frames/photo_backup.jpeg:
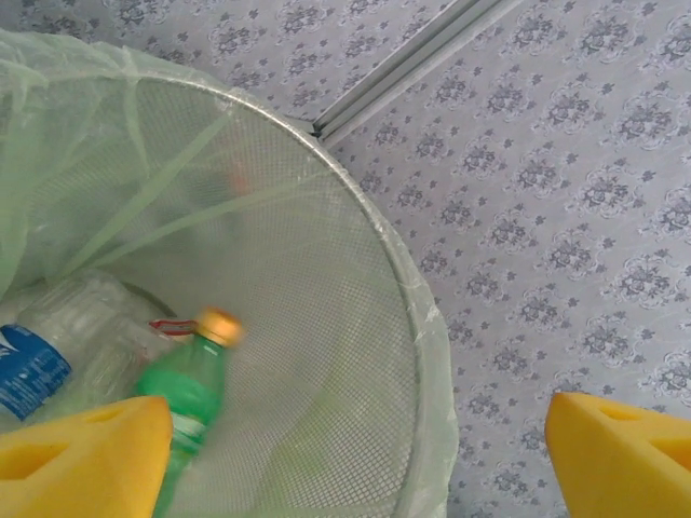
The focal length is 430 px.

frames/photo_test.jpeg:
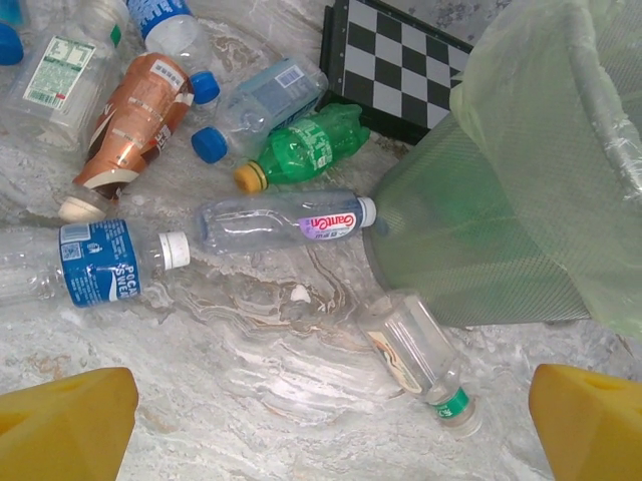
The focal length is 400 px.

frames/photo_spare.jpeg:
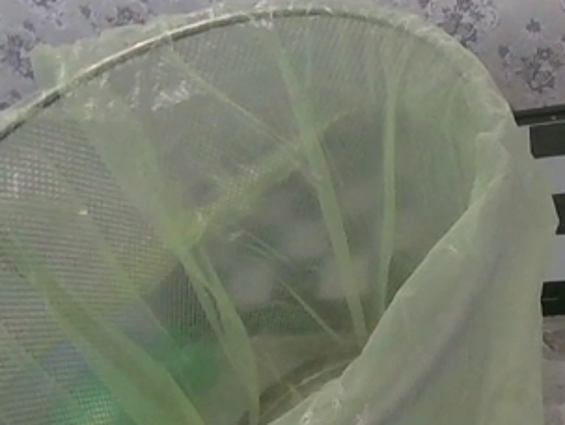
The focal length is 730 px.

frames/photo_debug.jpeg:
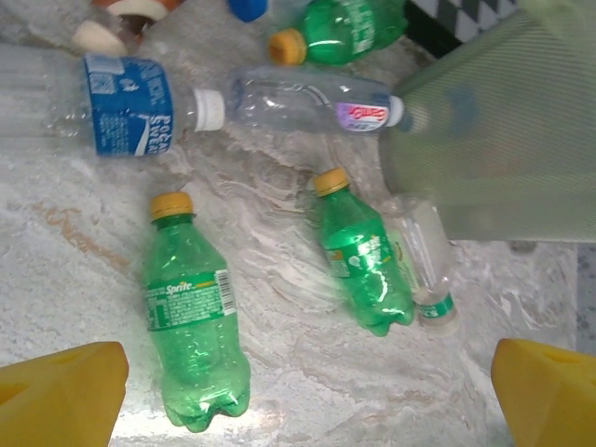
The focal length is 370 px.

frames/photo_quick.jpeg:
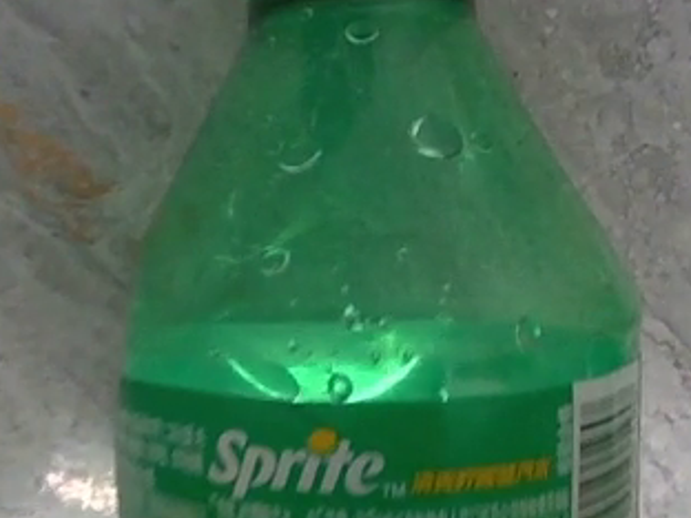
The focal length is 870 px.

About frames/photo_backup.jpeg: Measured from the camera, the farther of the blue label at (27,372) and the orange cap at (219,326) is the orange cap.
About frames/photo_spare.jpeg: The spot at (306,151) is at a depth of 40 cm.
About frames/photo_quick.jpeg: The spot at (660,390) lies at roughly 14 cm from the camera.
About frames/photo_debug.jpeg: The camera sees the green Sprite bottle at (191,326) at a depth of 23 cm.
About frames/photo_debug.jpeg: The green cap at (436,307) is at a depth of 39 cm.
